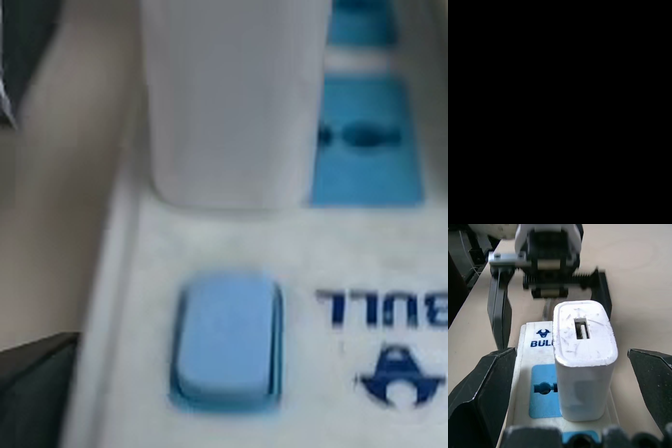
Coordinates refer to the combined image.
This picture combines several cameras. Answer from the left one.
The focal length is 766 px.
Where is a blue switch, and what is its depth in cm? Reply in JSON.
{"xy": [227, 336], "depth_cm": 8.9}
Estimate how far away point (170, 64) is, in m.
0.09
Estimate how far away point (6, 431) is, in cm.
8.4
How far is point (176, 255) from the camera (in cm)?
10.1
